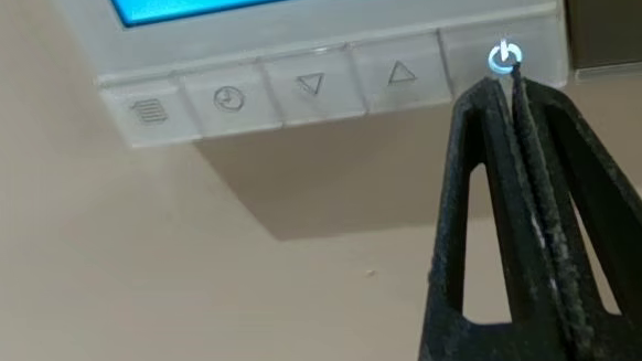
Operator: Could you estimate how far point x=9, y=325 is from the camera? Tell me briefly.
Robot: Around 209 mm.
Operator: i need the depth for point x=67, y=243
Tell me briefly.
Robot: Somewhere near 185 mm.
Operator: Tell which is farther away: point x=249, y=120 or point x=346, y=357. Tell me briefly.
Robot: It would be point x=346, y=357.
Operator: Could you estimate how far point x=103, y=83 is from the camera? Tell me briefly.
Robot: It's 130 mm away.
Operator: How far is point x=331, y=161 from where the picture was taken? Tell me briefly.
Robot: 156 mm, roughly.
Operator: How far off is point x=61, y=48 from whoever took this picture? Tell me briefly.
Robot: I'd say 148 mm.
